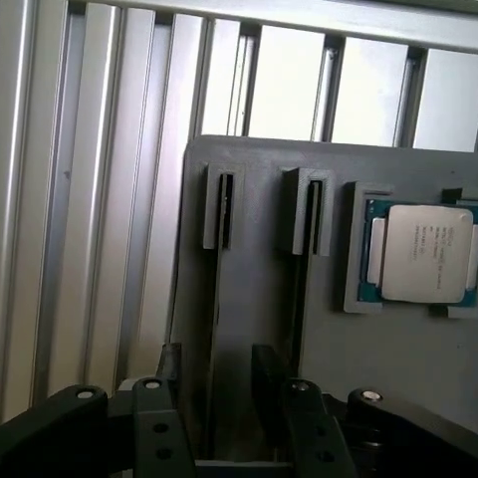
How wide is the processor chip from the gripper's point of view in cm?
3.7

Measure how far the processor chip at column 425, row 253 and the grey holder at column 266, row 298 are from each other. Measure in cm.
7.0

